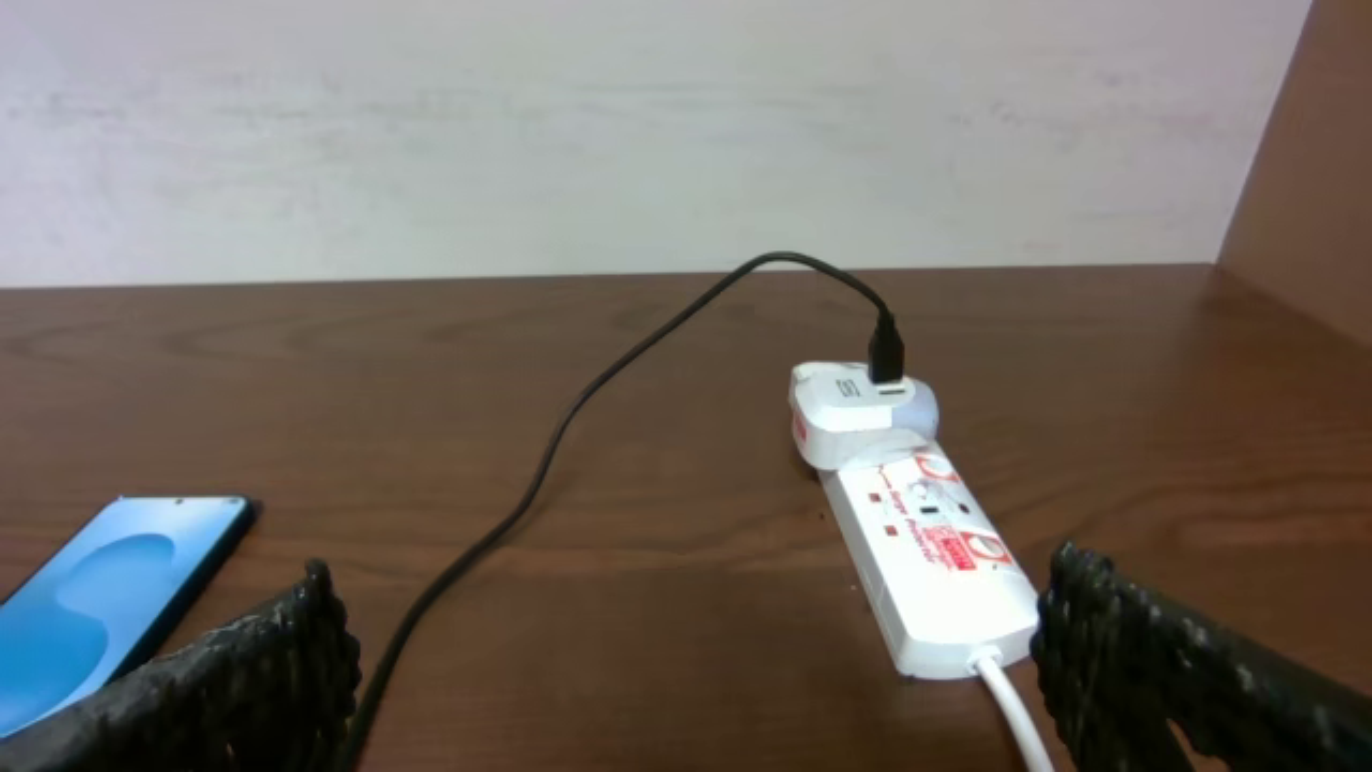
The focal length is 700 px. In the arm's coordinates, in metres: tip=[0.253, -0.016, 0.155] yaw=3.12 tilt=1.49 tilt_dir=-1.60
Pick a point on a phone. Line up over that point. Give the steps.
Phone: at (97, 607)
Going straight down, the gripper lands: below the image
Gap right in the image ≈ -0.246 m
Gap up in the image ≈ 0.141 m
Image right, in the arm's axes = (cos(yaw), sin(yaw)) = (cos(3.12), sin(3.12)) = (-1.000, 0.022)
Image up, in the arm's axes = (-sin(yaw), cos(yaw)) = (-0.022, -1.000)
Move = gap right × image right + gap up × image up = -0.246 × (-1.000, 0.022) + 0.141 × (-0.022, -1.000) = (0.243, -0.146) m
Goal = tip + move = (0.253, -0.016) + (0.243, -0.146) = (0.496, -0.162) m
Distance to move = √(0.243² + (-0.146)²) = 0.283 m
Lined up before the move (within 0.02 m)? 0.283 ≥ 0.02, so no
